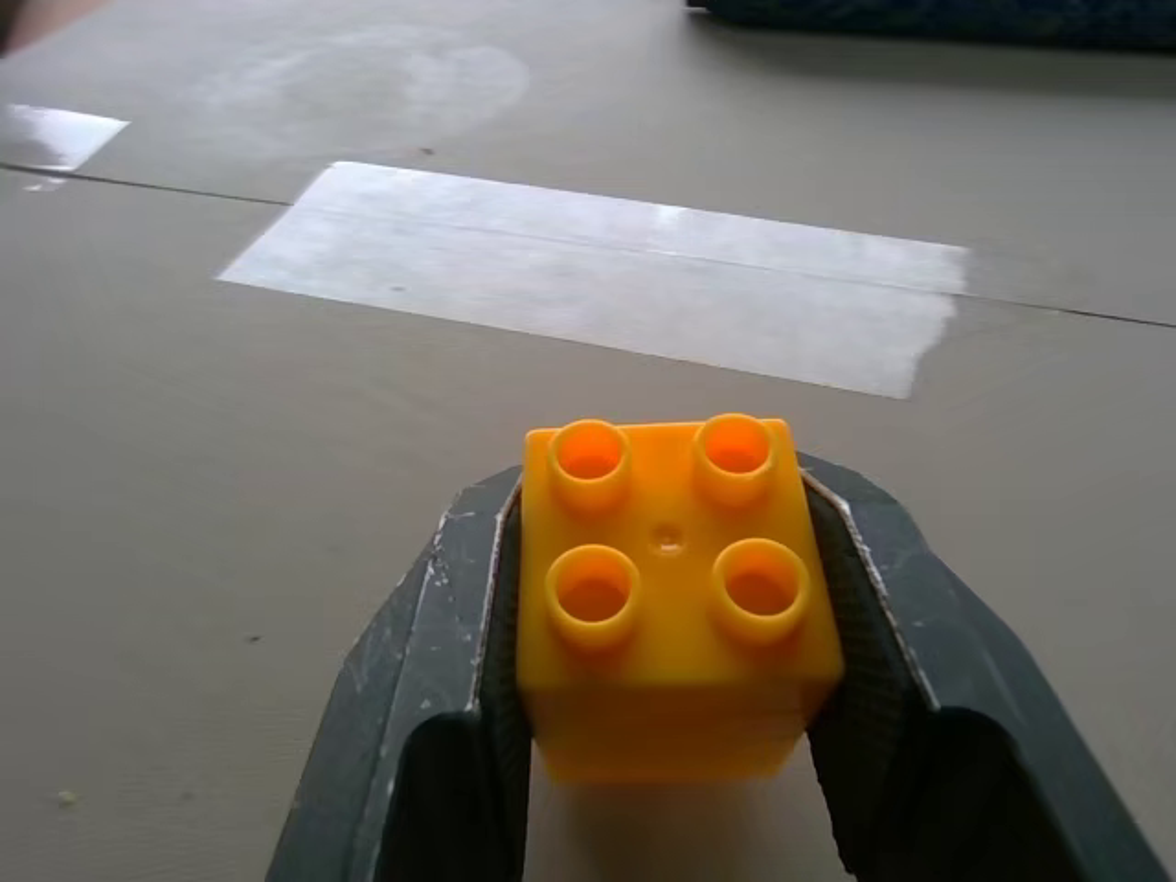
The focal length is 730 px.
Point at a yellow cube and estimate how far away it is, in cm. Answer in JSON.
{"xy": [680, 651], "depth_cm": 7.0}
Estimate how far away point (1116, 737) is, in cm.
9.4
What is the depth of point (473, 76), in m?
0.272
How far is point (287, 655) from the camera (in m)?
0.106
